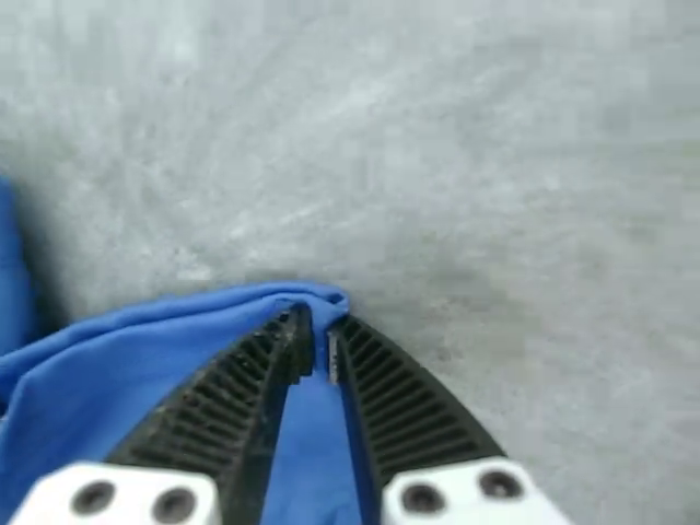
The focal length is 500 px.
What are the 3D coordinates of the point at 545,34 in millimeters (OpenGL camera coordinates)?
(41, 46, -103)

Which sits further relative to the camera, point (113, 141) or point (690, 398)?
point (690, 398)

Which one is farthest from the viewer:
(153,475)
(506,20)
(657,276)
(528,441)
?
(528,441)

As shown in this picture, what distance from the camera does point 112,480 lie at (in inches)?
2.91

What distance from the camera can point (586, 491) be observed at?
16.0cm

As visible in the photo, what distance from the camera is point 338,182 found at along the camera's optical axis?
11.9 centimetres

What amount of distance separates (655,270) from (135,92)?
13.2cm

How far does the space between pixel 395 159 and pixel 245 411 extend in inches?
2.52

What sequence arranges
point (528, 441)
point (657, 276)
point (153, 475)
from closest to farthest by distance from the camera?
point (153, 475), point (657, 276), point (528, 441)

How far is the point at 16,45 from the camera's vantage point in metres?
0.107

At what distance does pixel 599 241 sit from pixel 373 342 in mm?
62

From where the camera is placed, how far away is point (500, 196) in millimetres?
119

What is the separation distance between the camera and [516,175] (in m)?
0.116

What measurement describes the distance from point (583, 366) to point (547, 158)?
0.063m

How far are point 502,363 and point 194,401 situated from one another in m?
0.086

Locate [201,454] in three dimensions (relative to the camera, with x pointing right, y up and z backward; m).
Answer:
(-0.024, -0.033, -0.084)

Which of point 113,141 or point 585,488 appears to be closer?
point 113,141

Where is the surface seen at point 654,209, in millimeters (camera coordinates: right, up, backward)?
(74, 11, -119)

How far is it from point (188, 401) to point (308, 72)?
0.072 metres

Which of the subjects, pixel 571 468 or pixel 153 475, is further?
pixel 571 468

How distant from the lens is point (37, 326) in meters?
0.138

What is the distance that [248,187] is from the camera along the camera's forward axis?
0.120m

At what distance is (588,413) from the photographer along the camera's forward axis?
14.7 cm
